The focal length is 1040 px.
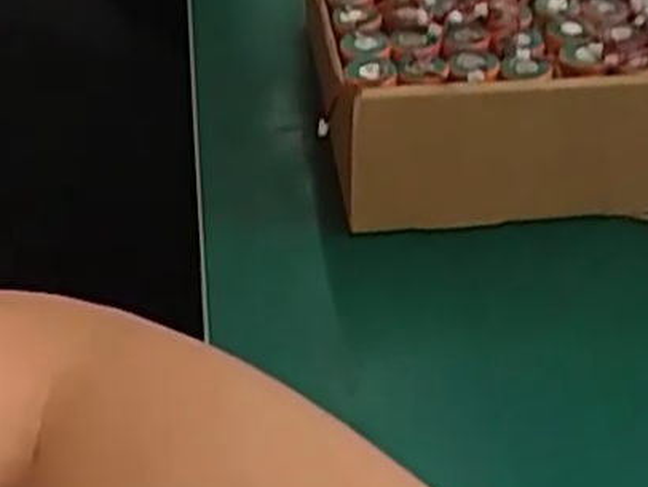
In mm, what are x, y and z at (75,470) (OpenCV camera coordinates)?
(-72, 66, 307)

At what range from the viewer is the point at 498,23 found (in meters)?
0.423

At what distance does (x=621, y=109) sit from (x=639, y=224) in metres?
0.057

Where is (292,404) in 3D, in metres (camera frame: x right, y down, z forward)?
(-0.010, 0.050, 0.322)

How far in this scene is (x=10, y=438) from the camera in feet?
1.016

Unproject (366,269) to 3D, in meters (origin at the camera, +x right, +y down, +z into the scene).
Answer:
(0.019, 0.011, 0.468)

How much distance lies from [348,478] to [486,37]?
199 millimetres

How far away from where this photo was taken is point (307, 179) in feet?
1.556

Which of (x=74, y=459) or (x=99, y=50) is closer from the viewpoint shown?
(x=74, y=459)

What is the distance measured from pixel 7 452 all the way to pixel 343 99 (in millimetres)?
174

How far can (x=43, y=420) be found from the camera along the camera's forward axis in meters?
0.305

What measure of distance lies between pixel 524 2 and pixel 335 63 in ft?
0.294

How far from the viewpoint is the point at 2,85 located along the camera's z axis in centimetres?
70.5

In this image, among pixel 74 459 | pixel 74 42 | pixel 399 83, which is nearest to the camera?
pixel 74 459

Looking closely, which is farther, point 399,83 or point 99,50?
point 99,50

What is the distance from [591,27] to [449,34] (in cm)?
6.2

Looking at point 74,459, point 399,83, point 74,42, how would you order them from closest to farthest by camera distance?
point 74,459 < point 399,83 < point 74,42

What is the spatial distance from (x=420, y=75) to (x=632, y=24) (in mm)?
100

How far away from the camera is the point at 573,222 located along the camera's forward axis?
0.451 meters

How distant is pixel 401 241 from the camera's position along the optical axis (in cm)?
45.0

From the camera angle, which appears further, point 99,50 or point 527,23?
point 99,50

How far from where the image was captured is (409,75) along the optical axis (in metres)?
0.403

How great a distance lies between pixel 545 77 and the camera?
1.329 ft
